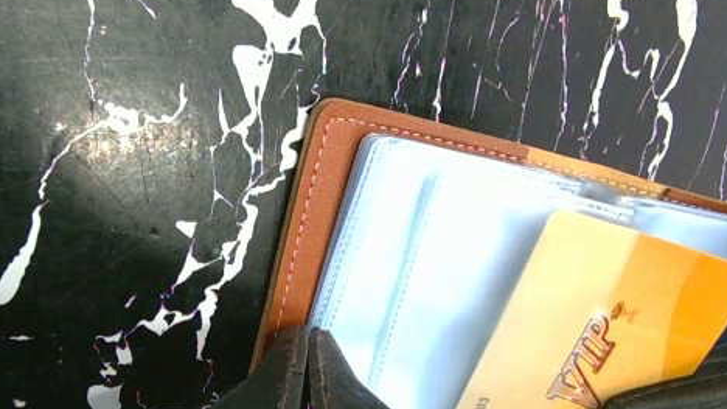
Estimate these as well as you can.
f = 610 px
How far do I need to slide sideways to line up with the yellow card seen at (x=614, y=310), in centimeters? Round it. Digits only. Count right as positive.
+8
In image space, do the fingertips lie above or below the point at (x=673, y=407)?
above
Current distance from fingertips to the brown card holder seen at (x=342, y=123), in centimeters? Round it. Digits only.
5
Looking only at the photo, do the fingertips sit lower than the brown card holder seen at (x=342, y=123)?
yes
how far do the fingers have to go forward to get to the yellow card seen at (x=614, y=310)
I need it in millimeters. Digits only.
8
